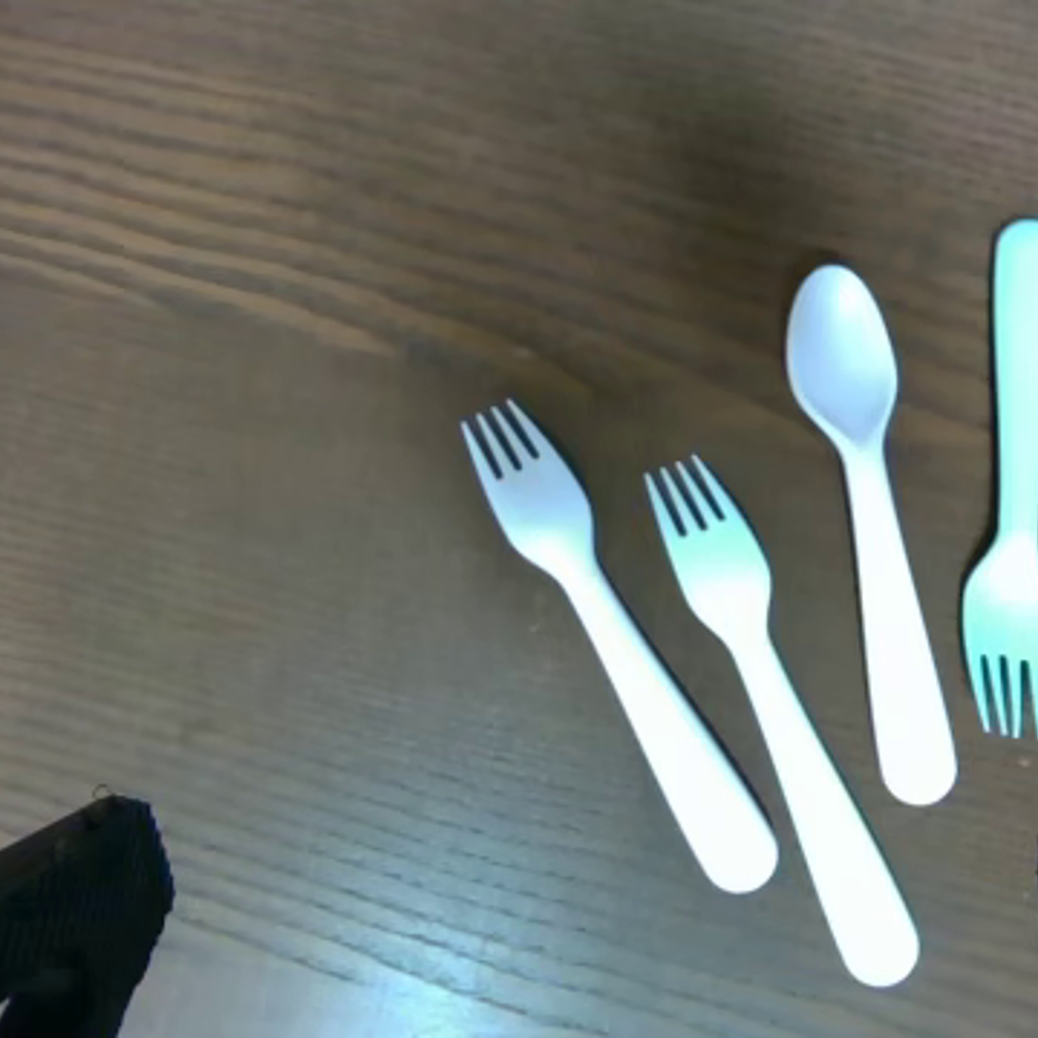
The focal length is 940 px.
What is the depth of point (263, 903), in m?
0.27
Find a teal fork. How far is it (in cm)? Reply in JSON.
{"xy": [1013, 459], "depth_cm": 28.5}
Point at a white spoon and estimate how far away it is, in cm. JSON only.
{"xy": [875, 520], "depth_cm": 28.2}
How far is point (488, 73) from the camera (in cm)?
30.5
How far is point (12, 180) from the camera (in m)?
0.30
